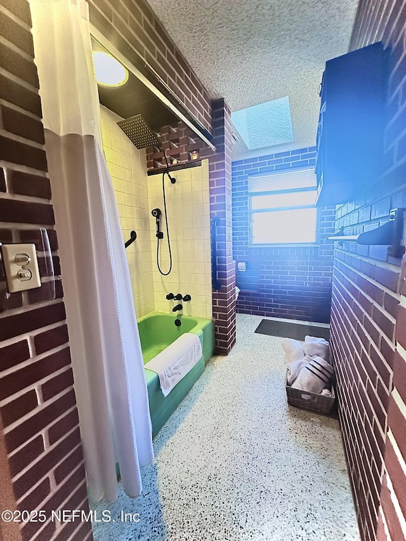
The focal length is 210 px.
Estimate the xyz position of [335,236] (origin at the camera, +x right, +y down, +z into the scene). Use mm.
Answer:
(910, -230, 1464)

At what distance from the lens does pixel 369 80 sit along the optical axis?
2.88ft

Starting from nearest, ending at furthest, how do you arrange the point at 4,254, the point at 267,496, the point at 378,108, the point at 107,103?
the point at 4,254 < the point at 378,108 < the point at 267,496 < the point at 107,103

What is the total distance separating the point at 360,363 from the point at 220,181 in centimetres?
178

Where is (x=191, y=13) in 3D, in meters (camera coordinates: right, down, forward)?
(-0.07, -1.52, 1.27)

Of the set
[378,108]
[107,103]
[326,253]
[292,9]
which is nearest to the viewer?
[378,108]

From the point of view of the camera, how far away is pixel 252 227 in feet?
11.3

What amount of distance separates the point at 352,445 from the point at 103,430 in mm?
1212

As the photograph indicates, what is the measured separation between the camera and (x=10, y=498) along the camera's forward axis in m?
0.54

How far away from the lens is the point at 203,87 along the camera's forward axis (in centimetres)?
185

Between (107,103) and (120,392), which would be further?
(107,103)

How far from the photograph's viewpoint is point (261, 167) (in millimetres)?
3182

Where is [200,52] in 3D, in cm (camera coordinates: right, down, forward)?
(-2, -156, 154)

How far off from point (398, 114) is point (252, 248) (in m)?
2.72

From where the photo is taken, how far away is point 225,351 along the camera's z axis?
2293 millimetres

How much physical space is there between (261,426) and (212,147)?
2.30m

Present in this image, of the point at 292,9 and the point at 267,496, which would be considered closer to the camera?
the point at 267,496

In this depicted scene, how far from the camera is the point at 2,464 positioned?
52 centimetres

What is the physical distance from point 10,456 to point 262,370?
1.87 meters

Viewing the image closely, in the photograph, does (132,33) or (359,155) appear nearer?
(359,155)

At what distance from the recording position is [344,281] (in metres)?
1.56

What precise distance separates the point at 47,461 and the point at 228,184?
2.22 m

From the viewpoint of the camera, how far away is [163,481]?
1131mm
